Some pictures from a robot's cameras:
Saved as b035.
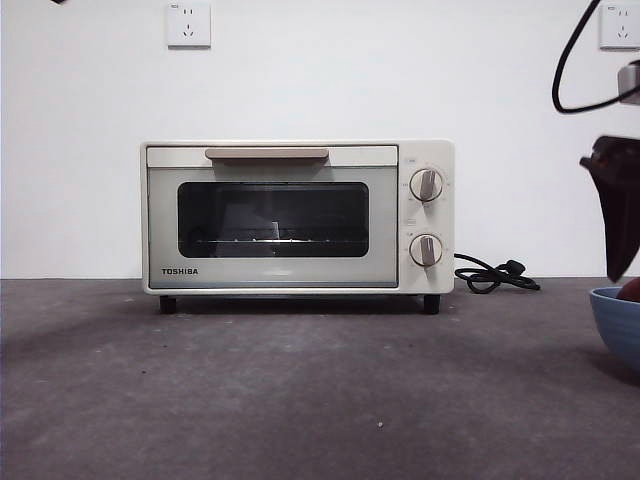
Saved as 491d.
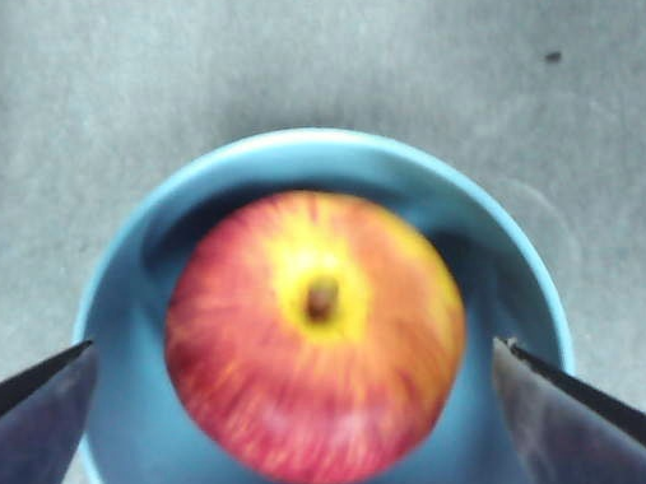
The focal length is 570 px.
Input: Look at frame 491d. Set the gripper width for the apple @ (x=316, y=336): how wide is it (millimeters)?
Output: 70mm.
